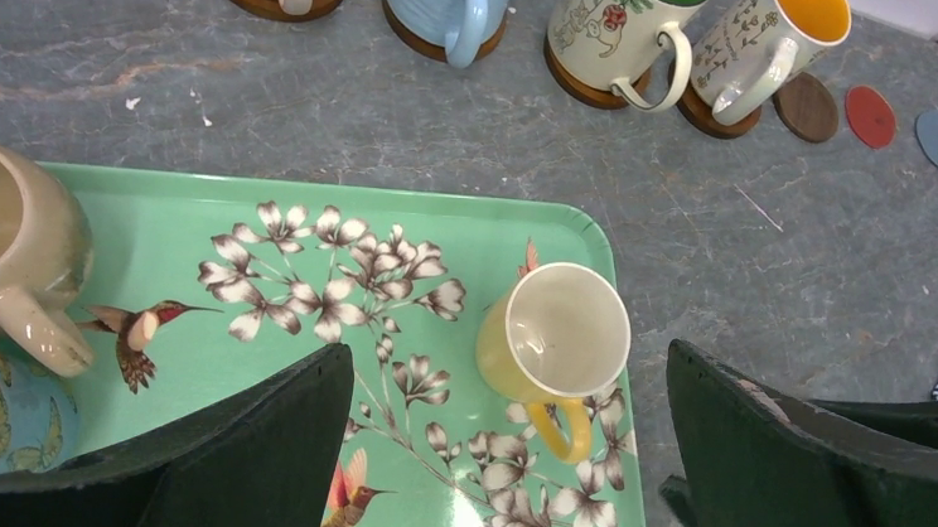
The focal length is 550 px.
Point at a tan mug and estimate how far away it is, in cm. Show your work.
Position in the image: (32, 249)
Opposite edges: (32, 162), (32, 354)
Size in pixels = 354 - 162 = 192 px
Physical size ≈ 9.6 cm
Depth = focal length * physical size / size in pixels = 550 * 9.6 / 192 = 27.5 cm
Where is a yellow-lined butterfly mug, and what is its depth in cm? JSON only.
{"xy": [555, 330], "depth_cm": 39.9}
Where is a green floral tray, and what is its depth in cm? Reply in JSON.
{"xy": [373, 267], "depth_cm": 39.5}
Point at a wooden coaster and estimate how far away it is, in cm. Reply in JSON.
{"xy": [804, 102], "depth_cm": 60.8}
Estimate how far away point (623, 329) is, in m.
0.33
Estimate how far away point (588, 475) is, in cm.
40.5
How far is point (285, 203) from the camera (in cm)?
38.6
